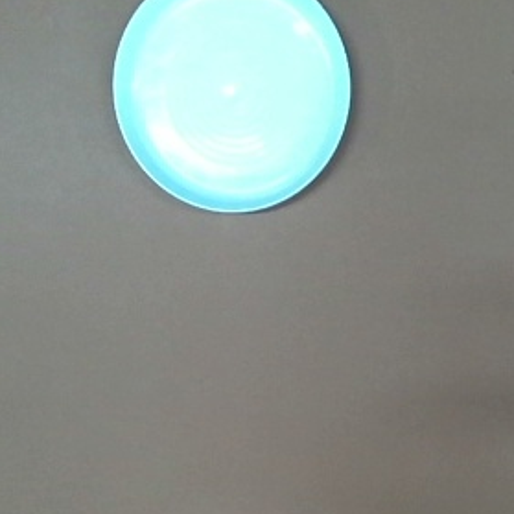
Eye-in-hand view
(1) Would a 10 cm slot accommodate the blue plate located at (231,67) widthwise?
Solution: No.
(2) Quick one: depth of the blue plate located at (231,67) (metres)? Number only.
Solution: 0.560
